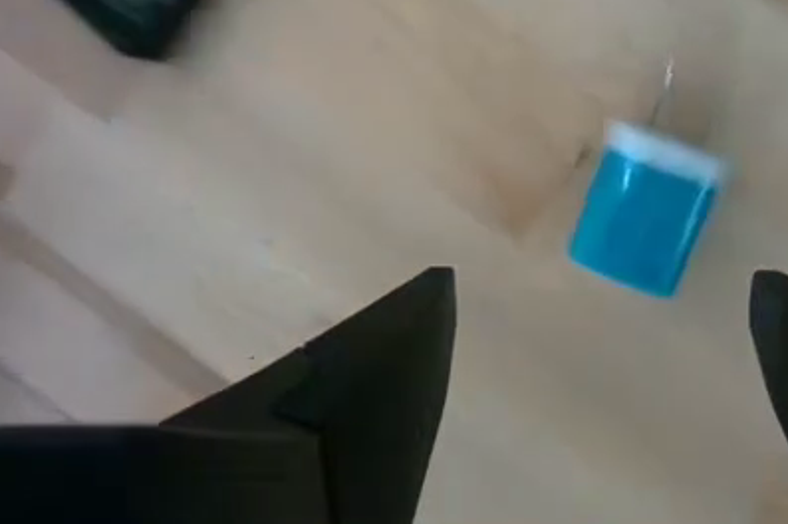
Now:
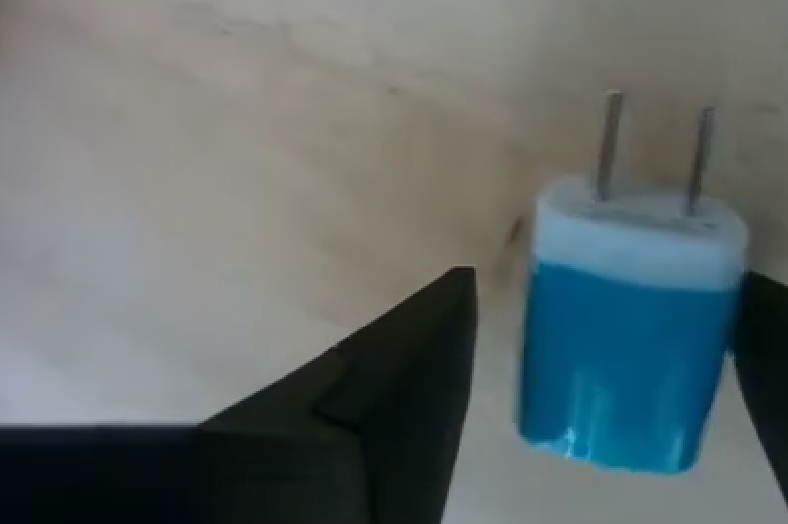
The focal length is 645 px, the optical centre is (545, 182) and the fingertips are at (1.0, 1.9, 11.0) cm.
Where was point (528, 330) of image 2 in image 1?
[587, 198]
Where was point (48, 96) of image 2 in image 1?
[296, 13]
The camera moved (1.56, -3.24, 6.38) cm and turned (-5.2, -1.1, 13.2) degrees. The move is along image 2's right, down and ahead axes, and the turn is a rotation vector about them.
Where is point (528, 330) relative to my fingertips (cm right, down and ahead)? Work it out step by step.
In image 1: (587, 198)
Lens distortion: small
Corrected for the turn = (587, 198) rotated by (5.2, 1.1, -13.2) degrees = (595, 128)
Shift in y = 128 − 330 = -202 px
Pixels from centre = 128 − 182 = -54 px
Depth = (focal length × move down − pixels from centre × move ahead) ÷ shift = (645 × (-3.24) − (-54) × 6.38) ÷ (-202) = (-2089.8 − (-344.52)) ÷ (-202) = -1745.28 ÷ (-202) = 8.6 cm
Right of the camera = (x − centre x) × depth ÷ focal length = (528 − 545) × 8.6 ÷ 645 = -0.2 cm
Down from the camera = (y − centre y) × depth ÷ focal length = (330 − 182) × 8.6 ÷ 645 = 2.0 cm
From the fingertips = (right, down, depth) − fingertips = (-0.2, 2.0, 8.6) − (1.0, 1.9, 11.0) = (-1.2, 0.1, -2.4) cm
Would closing now pinch that exact spot? yes
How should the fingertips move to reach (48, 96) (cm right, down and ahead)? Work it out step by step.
In image 1: (296, 13)
Lens distortion: small
Corrected for the turn = (296, 13) rotated by (5.2, 1.1, -13.2) degrees = (265, 13)
Shift in x = 265 − 48 = 217 px
Pixels from centre = 265 − 545 = -280 px
Depth = (focal length × move right − pixels from centre × move ahead) ÷ shift = (645 × 1.56 − (-280) × 6.38) ÷ 217 = (1006.2 − (-1786.4)) ÷ 217 = 2792.6 ÷ 217 = 12.9 cm
Right of the camera ≈ -10.1 cm
Down from the camera ≈ -1.8 cm
From the fingertips = (right, down, depth) − fingertips = (-10.1, -1.8, 12.9) − (1.0, 1.9, 11.0) = (-11.1, -3.7, 1.9) cm
Would closing now pinch that exact spot? no
